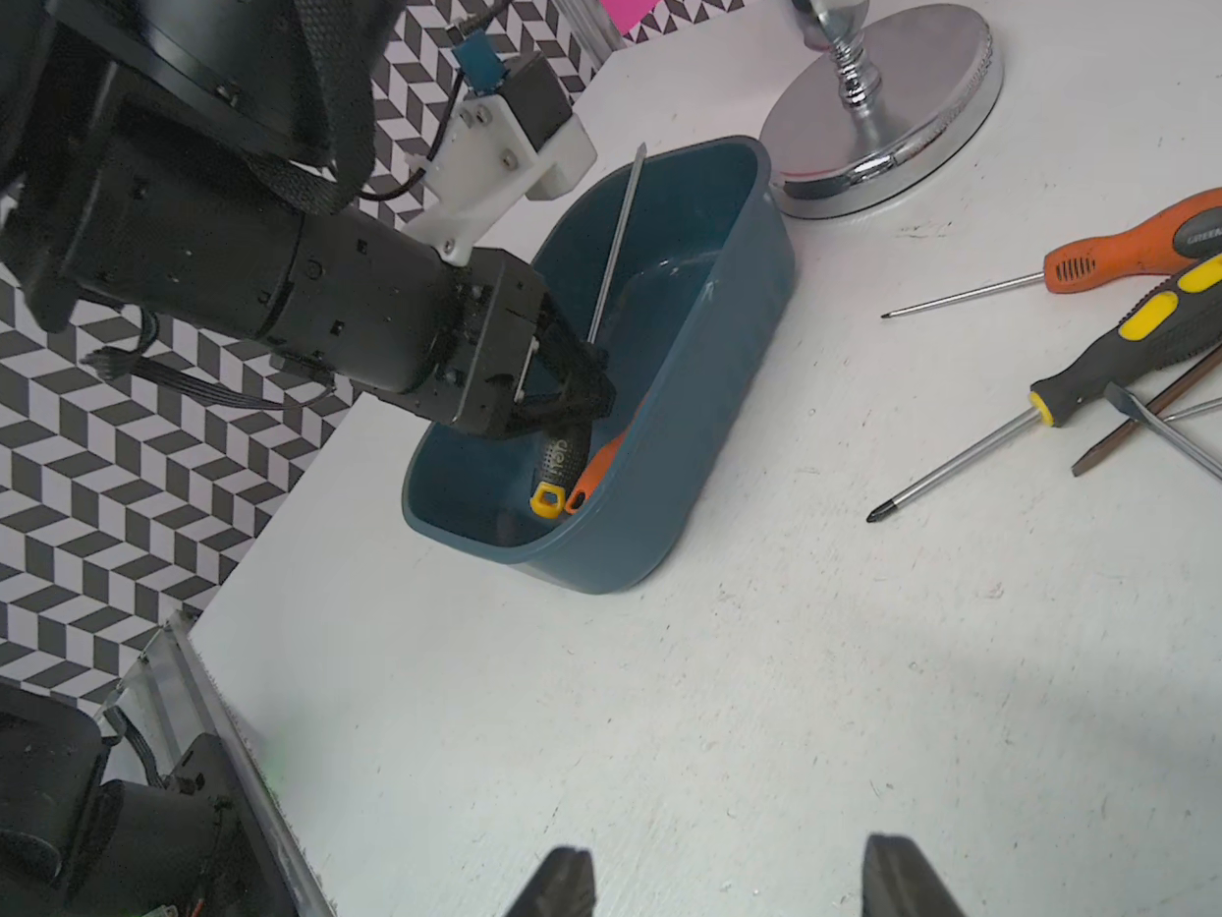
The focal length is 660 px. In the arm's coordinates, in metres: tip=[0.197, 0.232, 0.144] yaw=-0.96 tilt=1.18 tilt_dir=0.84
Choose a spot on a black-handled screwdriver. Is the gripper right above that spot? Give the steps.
Black-handled screwdriver: at (1209, 298)
Going straight down, the gripper lands at: (686, 859)
Offset right in the image ≈ 0.133 m
Offset up in the image ≈ 0.158 m
Image right, in the arm's axes = (cos(yaw), sin(yaw)) = (cos(-0.96), sin(-0.96)) = (0.574, -0.819)
Image up, in the arm's axes = (-sin(yaw), cos(yaw)) = (0.819, 0.574)
Move = offset right × image right + offset up × image up = 0.133 × (0.574, -0.819) + 0.158 × (0.819, 0.574) = (0.206, -0.018) m
Target = tip + move = (0.197, 0.232) + (0.206, -0.018) = (0.403, 0.214) m
Length of the move = √(0.206² + (-0.018)²) = 0.207 m
Lined up (within 0.02 m)? 0.207 ≥ 0.02, so no
